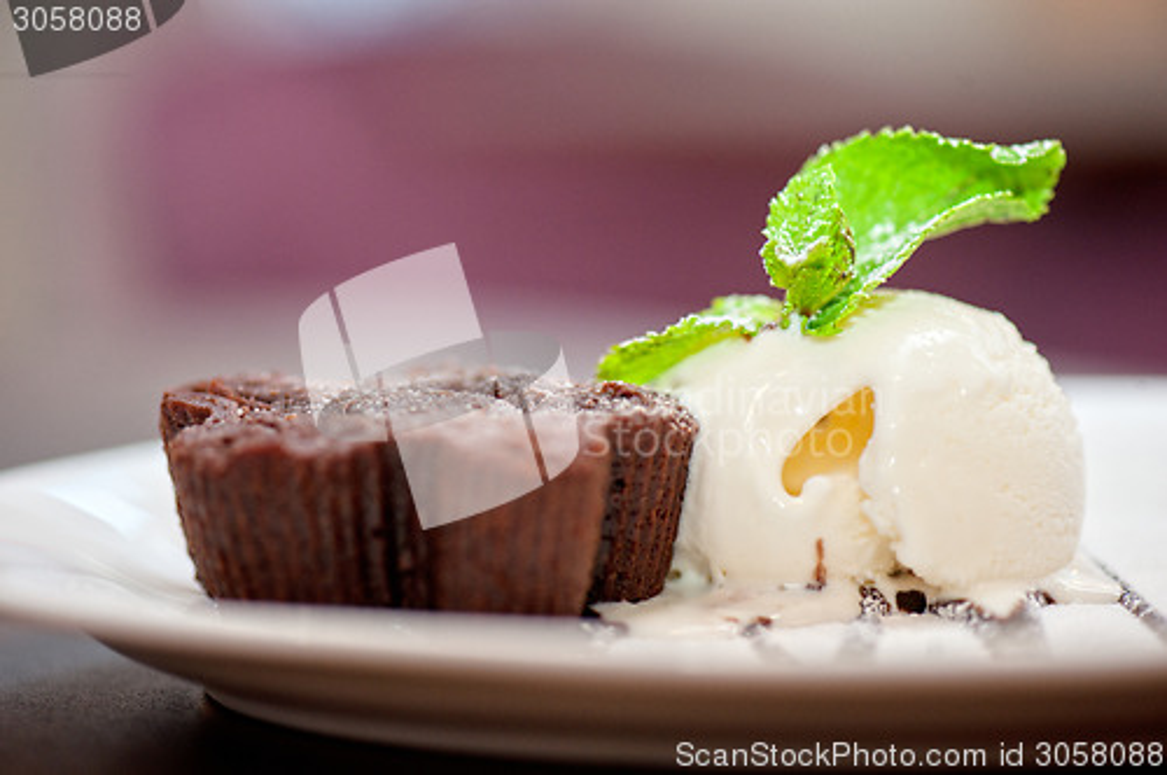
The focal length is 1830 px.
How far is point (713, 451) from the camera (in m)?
0.271
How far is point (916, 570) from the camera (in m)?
0.264
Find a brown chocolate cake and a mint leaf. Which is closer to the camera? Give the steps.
Brown chocolate cake: pixel (367, 507), depth ≈ 23.0 cm
Mint leaf: pixel (890, 211), depth ≈ 29.5 cm
Comparison: 23.0 < 29.5
Closer to the camera: brown chocolate cake
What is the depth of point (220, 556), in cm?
23.3
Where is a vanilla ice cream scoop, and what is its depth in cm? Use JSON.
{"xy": [878, 451], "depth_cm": 26.4}
